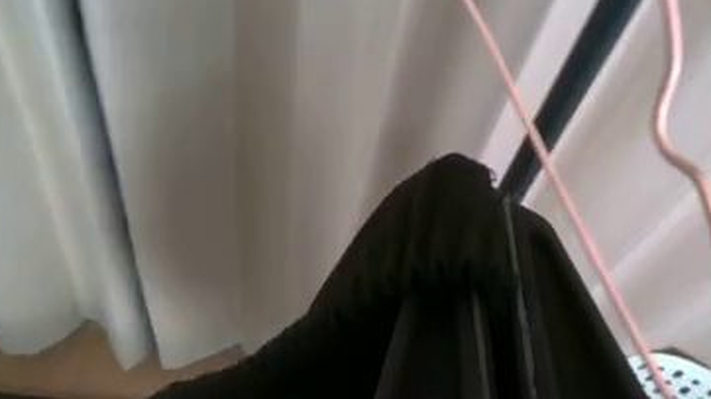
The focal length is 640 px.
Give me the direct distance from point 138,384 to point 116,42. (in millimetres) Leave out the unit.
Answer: 694
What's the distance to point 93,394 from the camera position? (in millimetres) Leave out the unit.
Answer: 1072
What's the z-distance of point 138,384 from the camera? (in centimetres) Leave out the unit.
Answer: 109.4
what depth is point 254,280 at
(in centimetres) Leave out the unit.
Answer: 101.8
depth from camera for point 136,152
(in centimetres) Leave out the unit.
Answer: 73.0
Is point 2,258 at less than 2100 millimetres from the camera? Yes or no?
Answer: yes
